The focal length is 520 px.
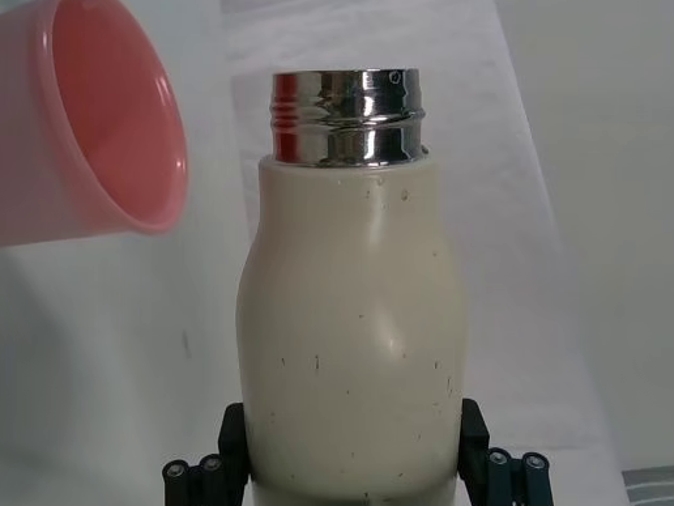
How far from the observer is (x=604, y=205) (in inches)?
29.91

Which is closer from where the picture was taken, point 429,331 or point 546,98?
point 429,331

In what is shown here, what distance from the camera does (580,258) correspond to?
0.75 meters

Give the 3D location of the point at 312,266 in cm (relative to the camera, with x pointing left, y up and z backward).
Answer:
(0.6, -0.3, -12.1)

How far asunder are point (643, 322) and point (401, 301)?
0.73 metres

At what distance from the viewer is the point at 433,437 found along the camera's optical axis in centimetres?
13.8

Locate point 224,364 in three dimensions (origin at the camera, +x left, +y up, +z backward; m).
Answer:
(0.084, -0.083, -0.383)

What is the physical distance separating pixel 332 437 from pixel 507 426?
0.41 m

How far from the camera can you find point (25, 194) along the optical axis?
0.12 metres

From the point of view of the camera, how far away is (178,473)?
144 millimetres

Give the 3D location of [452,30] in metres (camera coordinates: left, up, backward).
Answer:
(-0.132, 0.254, -0.586)

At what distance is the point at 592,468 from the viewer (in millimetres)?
473

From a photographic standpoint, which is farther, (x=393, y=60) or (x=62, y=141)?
(x=393, y=60)

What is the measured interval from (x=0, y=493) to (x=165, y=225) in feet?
0.37

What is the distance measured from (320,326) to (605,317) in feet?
2.37

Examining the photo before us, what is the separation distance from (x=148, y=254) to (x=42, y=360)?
109 millimetres

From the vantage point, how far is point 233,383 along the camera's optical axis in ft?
1.29

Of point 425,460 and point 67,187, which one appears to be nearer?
point 67,187

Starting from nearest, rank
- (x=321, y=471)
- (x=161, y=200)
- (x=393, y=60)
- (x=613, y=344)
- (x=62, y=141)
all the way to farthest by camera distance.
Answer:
(x=62, y=141) < (x=321, y=471) < (x=161, y=200) < (x=393, y=60) < (x=613, y=344)

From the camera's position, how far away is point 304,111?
11.8 cm

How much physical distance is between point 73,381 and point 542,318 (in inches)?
16.89

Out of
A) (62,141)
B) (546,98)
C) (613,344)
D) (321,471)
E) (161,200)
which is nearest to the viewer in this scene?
(62,141)

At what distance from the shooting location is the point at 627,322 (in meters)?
0.72
